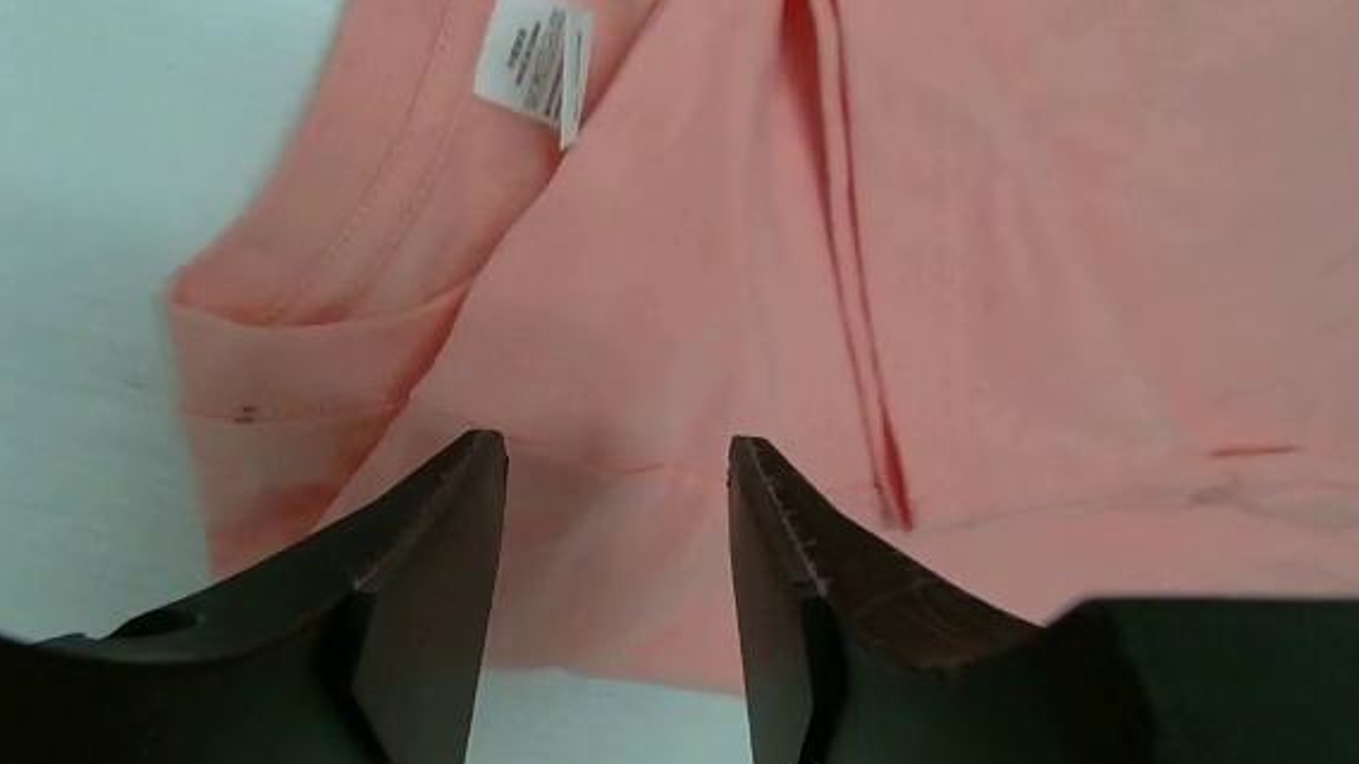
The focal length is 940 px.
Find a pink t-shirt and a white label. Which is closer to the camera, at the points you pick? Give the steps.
Pink t-shirt: at (989, 185), depth ≈ 22.5 cm
White label: at (533, 65), depth ≈ 19.2 cm
Compare the depths: 19.2 < 22.5
Closer: white label
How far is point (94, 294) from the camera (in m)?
0.18
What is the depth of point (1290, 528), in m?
0.28
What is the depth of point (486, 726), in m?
0.23
